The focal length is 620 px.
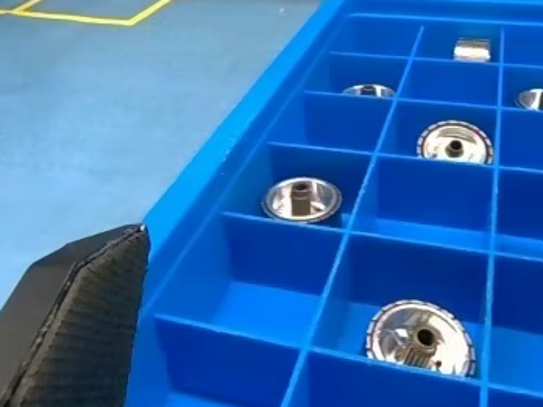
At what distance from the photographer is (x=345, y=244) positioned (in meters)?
0.238

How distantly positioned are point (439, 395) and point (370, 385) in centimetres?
2.2

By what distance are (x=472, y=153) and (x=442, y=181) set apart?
0.028 m

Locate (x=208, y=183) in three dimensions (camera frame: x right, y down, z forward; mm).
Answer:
(-25, -8, 246)

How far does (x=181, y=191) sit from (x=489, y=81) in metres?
0.181

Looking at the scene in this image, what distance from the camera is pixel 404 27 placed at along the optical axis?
0.368 meters

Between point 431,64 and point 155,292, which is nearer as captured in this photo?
point 155,292

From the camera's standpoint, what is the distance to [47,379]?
69 mm

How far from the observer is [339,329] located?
0.240 metres

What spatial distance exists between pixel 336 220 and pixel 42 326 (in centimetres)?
21.2

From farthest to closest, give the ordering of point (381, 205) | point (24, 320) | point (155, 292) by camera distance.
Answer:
point (381, 205) → point (155, 292) → point (24, 320)

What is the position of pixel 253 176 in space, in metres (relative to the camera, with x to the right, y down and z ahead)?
(-0.008, -0.012, 0.280)

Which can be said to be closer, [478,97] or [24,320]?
[24,320]

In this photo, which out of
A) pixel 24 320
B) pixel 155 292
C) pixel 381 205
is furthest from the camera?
pixel 381 205

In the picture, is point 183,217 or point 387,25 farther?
point 387,25

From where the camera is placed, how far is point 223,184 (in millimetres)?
257

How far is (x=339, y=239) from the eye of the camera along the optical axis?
24.4 centimetres

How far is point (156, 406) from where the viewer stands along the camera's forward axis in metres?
0.226

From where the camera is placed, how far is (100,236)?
9.7cm

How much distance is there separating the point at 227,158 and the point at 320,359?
0.096 m

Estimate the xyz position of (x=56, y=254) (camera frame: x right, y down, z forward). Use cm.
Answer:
(-3.0, 0.7, 8.8)

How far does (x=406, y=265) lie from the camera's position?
240 mm

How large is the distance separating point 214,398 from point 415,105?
6.58 inches
